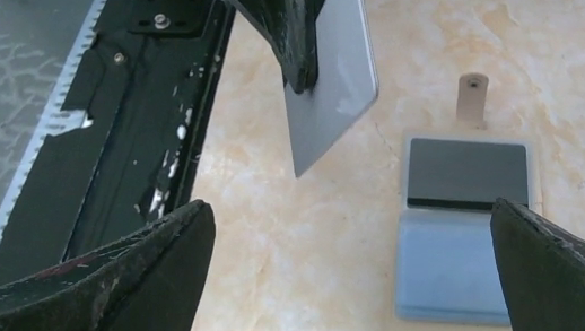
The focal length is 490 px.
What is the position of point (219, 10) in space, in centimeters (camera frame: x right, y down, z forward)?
(-6.7, -14.6, 46.9)

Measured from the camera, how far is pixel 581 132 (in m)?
0.349

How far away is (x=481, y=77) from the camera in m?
0.338

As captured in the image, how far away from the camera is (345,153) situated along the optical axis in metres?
0.380

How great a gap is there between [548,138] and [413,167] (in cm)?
11.0

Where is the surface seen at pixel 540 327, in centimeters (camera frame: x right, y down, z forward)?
(5.5, 3.6, 10.4)

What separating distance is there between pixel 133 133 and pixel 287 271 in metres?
0.176

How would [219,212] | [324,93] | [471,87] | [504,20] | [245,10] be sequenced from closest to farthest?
1. [324,93]
2. [245,10]
3. [471,87]
4. [219,212]
5. [504,20]

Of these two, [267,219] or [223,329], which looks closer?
[223,329]

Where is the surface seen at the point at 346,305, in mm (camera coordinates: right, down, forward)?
(37, 93, 329)

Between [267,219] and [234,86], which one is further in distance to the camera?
[234,86]

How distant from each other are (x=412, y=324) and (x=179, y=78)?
0.923 ft

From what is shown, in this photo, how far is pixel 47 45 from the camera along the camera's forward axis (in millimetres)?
479

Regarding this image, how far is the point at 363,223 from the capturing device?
1.154 feet

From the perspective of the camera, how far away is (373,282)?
33.2 centimetres

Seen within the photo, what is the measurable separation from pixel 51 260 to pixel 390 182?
249 millimetres

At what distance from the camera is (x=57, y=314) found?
0.077 m

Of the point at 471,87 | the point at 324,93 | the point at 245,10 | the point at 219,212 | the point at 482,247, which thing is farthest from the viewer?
the point at 219,212

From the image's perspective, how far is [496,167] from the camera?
34.1 cm

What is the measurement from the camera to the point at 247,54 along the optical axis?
44.2 centimetres

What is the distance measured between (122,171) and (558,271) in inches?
14.33

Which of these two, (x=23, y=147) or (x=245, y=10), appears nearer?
(x=245, y=10)

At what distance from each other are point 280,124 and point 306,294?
0.138m
